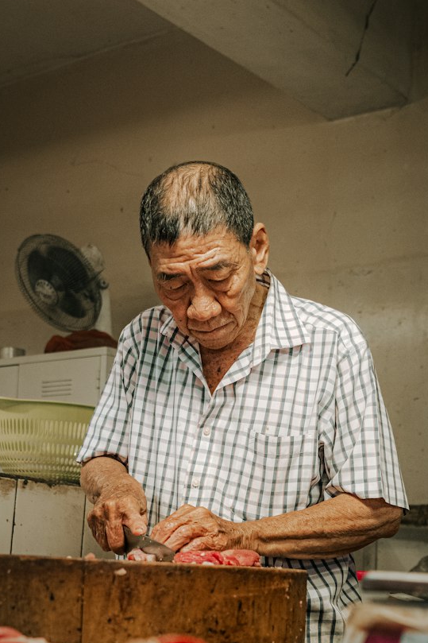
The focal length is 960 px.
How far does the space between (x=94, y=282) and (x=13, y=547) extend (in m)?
1.76

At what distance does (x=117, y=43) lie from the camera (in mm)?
6133

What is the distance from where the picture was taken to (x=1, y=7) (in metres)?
5.70

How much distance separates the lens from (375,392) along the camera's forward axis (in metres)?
2.54

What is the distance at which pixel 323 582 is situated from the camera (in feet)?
8.00

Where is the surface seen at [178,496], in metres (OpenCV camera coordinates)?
(-0.10, 0.49, 2.64)

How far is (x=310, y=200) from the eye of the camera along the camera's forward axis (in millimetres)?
5159

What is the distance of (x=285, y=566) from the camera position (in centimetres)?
245

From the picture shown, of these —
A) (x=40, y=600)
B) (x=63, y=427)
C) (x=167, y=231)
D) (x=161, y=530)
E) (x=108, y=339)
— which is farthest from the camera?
(x=108, y=339)

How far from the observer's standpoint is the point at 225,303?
256 centimetres

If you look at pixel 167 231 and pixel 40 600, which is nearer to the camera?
pixel 40 600

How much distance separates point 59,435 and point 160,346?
1.31 metres

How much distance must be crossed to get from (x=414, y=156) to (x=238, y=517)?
2794 mm

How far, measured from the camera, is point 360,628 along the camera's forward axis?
909 millimetres

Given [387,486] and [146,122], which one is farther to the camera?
[146,122]

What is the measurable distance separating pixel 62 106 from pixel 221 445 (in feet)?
13.9

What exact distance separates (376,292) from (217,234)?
2469mm

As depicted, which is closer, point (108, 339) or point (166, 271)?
point (166, 271)

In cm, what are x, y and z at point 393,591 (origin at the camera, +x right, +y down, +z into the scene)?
(19, 28, 98)

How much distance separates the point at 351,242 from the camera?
498cm

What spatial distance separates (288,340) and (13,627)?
1.44 m

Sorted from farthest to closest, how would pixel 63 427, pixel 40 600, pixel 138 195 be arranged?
1. pixel 138 195
2. pixel 63 427
3. pixel 40 600

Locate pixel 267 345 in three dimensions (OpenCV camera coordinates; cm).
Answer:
(15, 7, 264)
